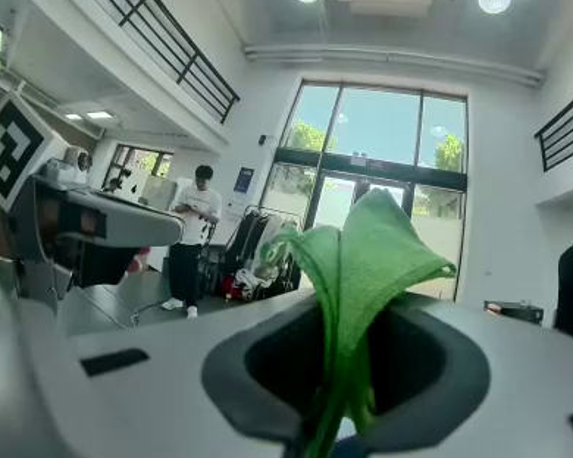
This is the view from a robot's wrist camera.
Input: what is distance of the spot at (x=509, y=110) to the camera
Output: 2.109 metres
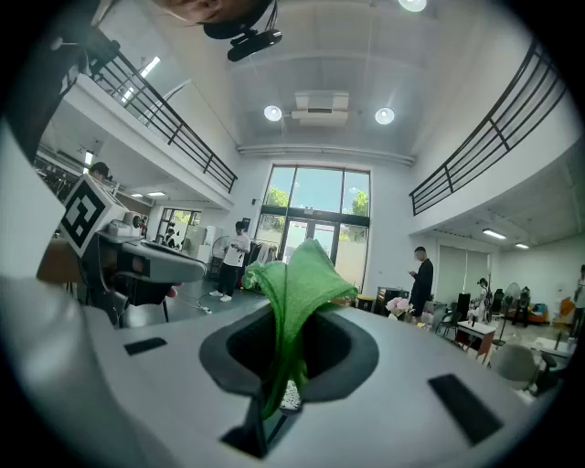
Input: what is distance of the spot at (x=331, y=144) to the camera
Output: 3.682 metres
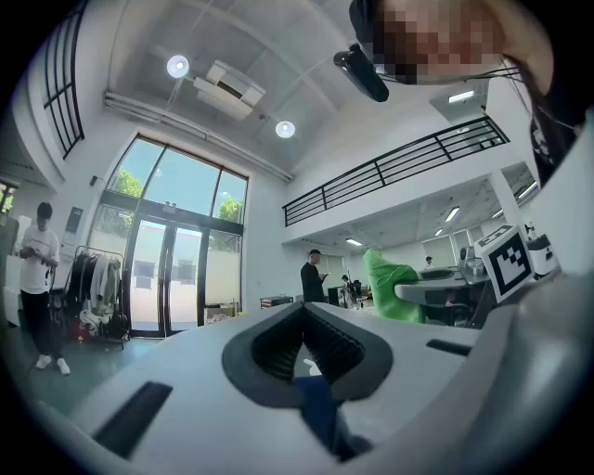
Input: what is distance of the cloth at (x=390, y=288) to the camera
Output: 0.178 metres
